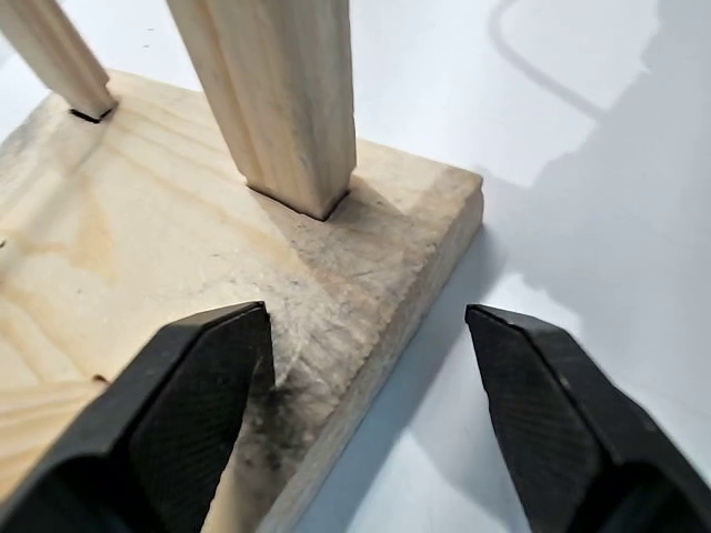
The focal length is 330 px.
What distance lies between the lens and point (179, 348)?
0.063 meters

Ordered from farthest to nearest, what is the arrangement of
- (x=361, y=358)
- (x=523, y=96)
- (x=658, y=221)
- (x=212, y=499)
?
(x=523, y=96) > (x=658, y=221) > (x=361, y=358) > (x=212, y=499)

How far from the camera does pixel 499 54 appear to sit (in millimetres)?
176

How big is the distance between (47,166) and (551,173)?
23.0 centimetres

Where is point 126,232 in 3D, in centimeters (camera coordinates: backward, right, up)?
(-13.2, -9.2, 2.3)

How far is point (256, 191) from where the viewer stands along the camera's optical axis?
127mm

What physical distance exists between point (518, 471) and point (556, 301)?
0.221 feet

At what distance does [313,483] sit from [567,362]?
0.252 feet

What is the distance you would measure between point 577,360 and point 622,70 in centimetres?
17.0

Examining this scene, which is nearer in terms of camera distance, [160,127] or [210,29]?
[210,29]

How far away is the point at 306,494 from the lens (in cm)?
9.7

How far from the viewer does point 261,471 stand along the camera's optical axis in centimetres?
8.5

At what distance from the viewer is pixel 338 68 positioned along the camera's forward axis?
90 mm

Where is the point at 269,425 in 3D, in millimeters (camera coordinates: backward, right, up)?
(-87, -24, -35)

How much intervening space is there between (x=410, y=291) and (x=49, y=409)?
11.7 cm

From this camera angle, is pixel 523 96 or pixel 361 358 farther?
pixel 523 96

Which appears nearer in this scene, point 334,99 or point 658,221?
point 334,99

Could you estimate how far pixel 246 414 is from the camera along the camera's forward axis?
0.089 meters

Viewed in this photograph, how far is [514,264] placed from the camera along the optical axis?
126 millimetres

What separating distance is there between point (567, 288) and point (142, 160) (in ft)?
0.591

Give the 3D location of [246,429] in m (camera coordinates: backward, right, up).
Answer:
(-0.088, -0.030, -0.036)

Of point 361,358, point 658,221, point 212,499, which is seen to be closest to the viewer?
point 212,499

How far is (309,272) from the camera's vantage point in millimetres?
106
